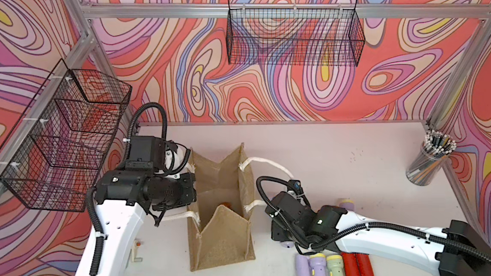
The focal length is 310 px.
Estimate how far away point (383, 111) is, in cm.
123.9
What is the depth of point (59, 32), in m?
0.845
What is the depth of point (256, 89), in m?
1.154
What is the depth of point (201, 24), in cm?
95.8
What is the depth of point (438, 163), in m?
0.964
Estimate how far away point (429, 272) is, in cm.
48.0
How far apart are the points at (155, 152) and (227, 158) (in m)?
0.265
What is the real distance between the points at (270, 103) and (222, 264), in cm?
61.3
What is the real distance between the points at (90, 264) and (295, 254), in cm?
57.4
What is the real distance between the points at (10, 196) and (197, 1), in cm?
67.6
